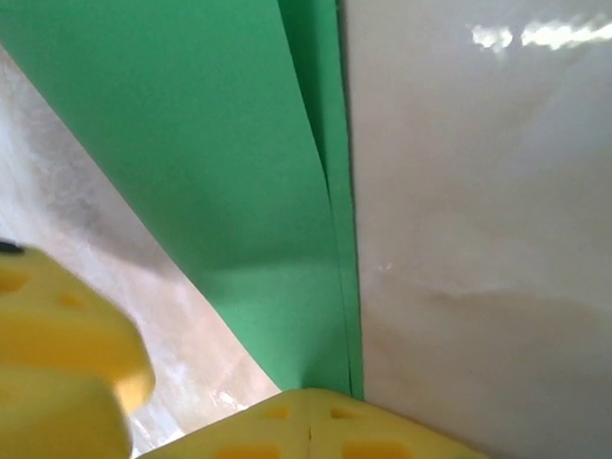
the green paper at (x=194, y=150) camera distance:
8.5 centimeters.
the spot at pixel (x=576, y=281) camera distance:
5.0 centimeters.
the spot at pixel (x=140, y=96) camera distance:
8.9 centimeters.
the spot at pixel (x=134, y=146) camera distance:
9.9 centimeters.
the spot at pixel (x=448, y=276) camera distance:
6.0 centimeters.
